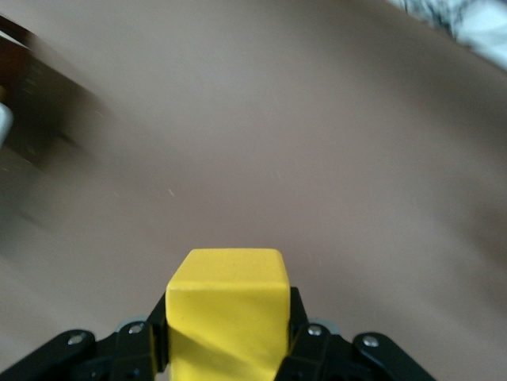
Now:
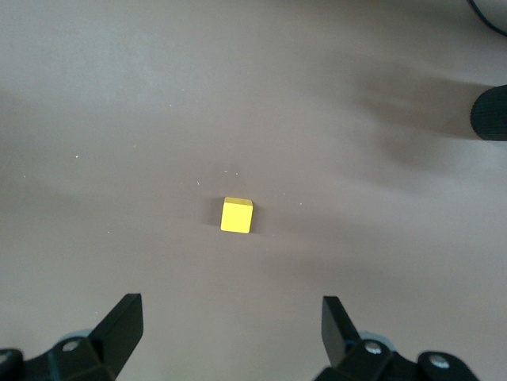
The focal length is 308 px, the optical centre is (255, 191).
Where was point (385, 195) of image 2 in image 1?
[470, 338]
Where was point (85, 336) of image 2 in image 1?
on the gripper
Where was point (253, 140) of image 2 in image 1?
[351, 235]
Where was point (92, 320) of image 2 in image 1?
hidden
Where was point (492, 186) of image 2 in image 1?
out of view
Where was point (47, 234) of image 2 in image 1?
[118, 253]
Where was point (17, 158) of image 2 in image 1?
[120, 173]
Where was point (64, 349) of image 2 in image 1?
on the gripper
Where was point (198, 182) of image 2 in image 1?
hidden
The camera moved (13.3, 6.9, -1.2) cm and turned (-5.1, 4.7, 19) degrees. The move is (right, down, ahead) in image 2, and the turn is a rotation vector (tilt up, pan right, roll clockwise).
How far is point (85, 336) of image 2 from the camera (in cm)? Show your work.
In image 1: it moves with the camera, so can't triangulate
Estimated depth ≈ 11.2 cm
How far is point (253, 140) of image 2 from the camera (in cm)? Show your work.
In image 1: (351, 235)
Lens distortion: small
With the camera's turn undone = (351, 235) rotated by (5.1, -4.7, -19) degrees = (328, 179)
Parallax in x = 328 - 253 = 75 px
Pixels from centre = 328 - 255 = 73 px
Depth = (focal length · move right - pixels from centre · move ahead) / parallax = (308 · 13.3 - 73 · (-1.2)) / 75 = (4096.4 - (-87.6)) / 75 = 4184 / 75 = 55.8 cm
